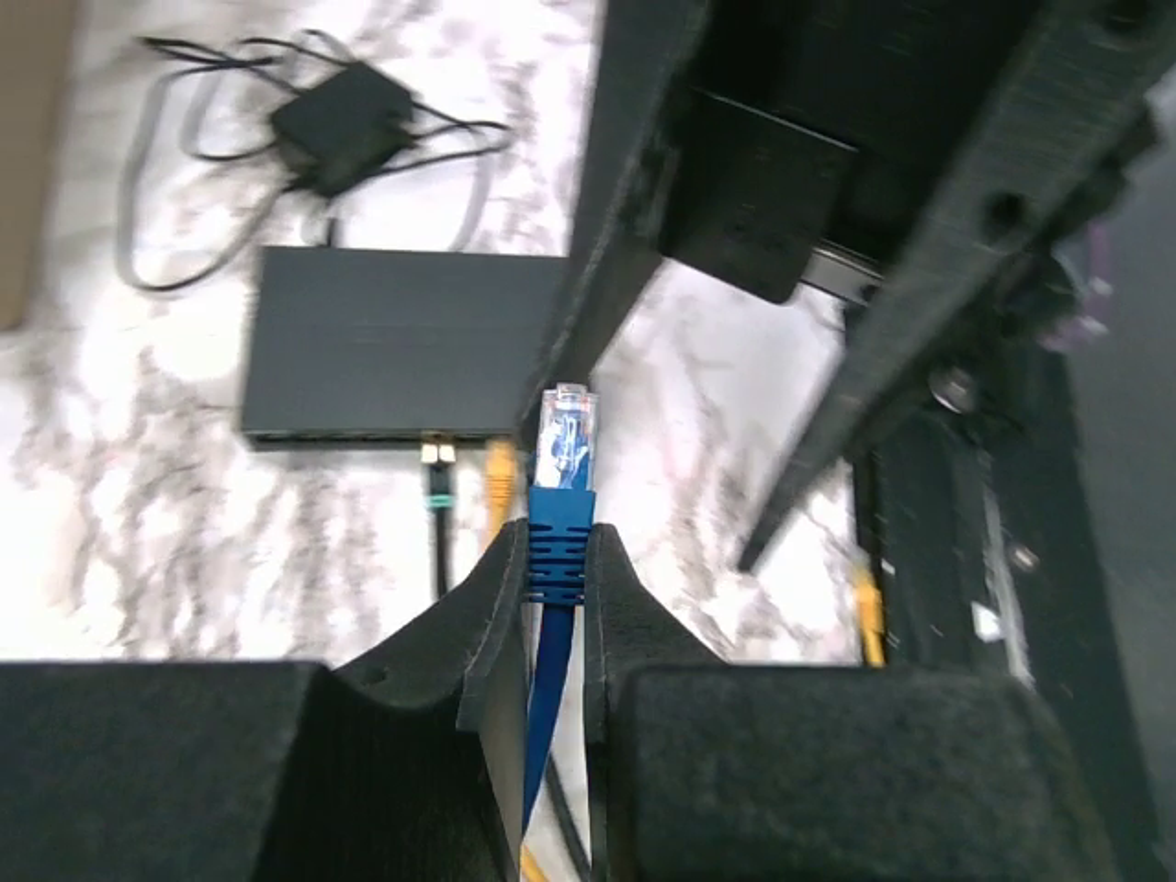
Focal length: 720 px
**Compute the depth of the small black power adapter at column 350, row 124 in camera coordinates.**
379 mm

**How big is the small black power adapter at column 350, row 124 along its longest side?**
79 mm

